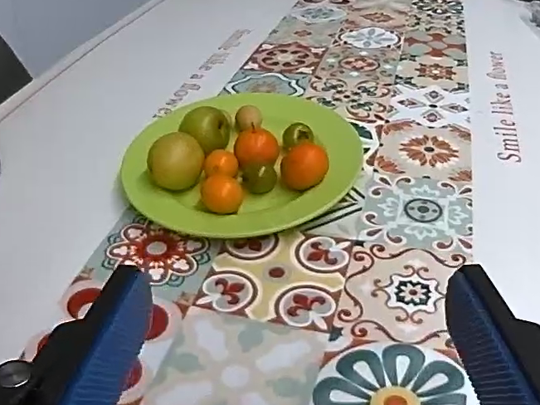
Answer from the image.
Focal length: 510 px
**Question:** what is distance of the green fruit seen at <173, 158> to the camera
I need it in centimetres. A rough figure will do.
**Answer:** Around 42 cm

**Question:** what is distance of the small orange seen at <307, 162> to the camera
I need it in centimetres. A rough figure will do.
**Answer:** Around 42 cm

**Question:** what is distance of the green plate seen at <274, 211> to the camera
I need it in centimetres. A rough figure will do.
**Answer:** Around 40 cm

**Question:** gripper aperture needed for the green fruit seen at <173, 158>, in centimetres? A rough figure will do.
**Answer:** Around 5 cm

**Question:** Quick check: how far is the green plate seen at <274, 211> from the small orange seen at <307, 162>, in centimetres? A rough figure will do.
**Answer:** Around 5 cm

